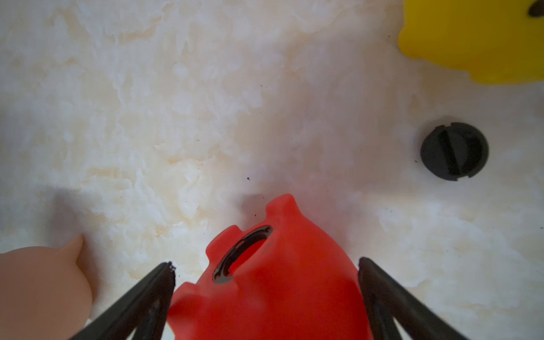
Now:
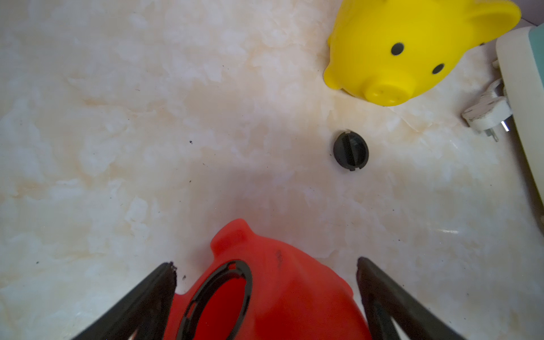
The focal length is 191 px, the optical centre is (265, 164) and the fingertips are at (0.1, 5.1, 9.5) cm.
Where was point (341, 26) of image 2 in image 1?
out of view
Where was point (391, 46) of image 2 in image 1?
[529, 6]
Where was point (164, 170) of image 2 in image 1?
[233, 208]
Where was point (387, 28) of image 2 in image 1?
out of view
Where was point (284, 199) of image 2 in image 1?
[353, 225]
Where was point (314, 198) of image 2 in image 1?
[393, 220]
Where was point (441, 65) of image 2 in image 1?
out of view
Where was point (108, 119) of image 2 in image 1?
[186, 172]
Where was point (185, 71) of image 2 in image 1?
[228, 107]
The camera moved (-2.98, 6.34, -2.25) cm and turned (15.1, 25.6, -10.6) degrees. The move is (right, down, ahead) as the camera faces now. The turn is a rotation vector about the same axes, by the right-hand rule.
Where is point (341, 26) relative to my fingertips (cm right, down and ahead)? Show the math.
Same point in image 1: out of view, so can't triangulate
Depth by eye ≈ 16.7 cm
Right of the camera ≈ 6.8 cm
Down from the camera ≈ -11.2 cm
From the fingertips = (right, down, depth) - fingertips = (6.8, -11.2, 16.7) - (0.1, 5.1, 9.5) = (6.7, -16.3, 7.2) cm
Between the fingers? no
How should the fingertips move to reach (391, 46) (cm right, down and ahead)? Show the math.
Same point in image 1: (529, 6)
Lens distortion: small, but non-square pixels can throw off triangulation
Depth by eye ≈ 13.5 cm
Right of the camera ≈ 9.0 cm
Down from the camera ≈ -7.8 cm
From the fingertips = (right, down, depth) - fingertips = (9.0, -7.8, 13.5) - (0.1, 5.1, 9.5) = (8.9, -12.9, 4.0) cm
Between the fingers? no
